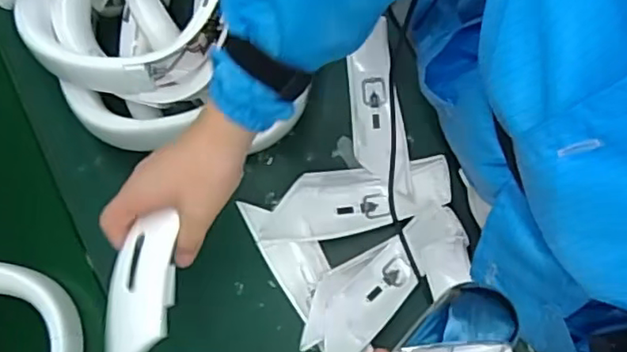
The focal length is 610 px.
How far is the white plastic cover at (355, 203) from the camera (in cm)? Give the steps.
Edges: (259, 222), (451, 195)
Actual size ≈ 18.4 cm
Size in pixels = √((451 − 259)² + (222 − 195)²) = 194 px
Distance = focal length × actual size ÷ size in pixels = 610 × 18.4 ÷ 194 = 57.9 cm
